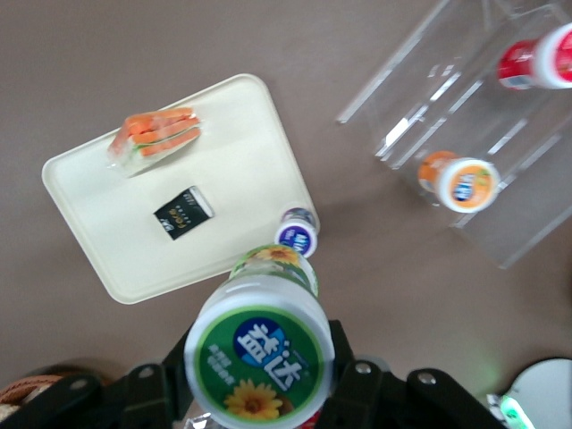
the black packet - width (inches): 2.0
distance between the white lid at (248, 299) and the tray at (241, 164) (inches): 16.5
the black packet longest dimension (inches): 3.0
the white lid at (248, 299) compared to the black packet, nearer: white lid
